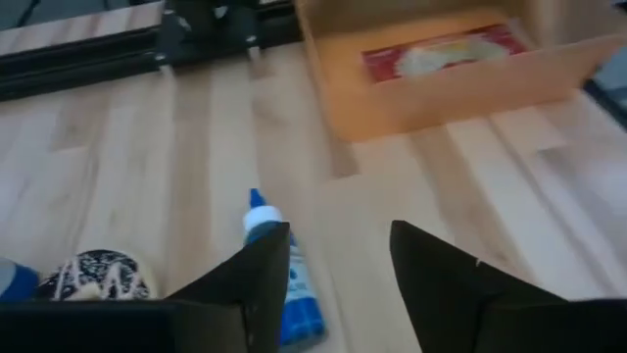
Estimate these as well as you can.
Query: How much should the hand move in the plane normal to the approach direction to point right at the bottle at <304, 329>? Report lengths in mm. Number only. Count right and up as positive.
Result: (-17, -84)
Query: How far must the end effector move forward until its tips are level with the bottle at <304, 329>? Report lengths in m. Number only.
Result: 0.041
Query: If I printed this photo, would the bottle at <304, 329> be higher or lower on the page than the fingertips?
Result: lower
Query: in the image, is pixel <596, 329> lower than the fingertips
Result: yes
